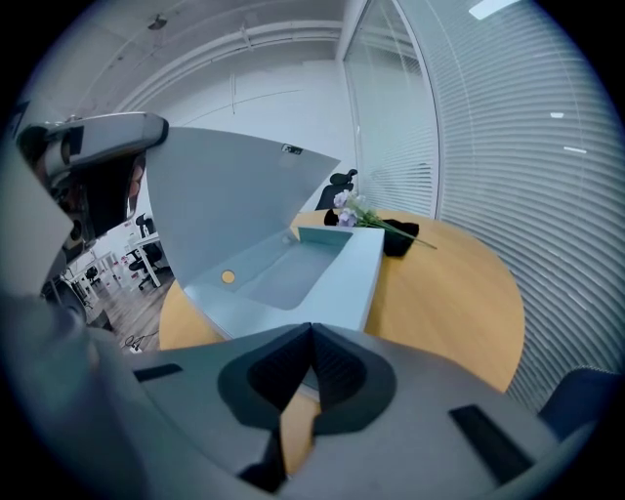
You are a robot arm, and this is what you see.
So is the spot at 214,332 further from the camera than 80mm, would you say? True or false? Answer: True.
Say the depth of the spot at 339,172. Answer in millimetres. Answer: Around 1534mm.
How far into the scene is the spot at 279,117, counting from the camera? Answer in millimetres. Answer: Around 1329mm.
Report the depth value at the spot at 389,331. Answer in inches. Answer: Around 6.2in.
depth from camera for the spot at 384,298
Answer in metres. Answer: Around 0.208m.
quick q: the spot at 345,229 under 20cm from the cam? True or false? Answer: False.
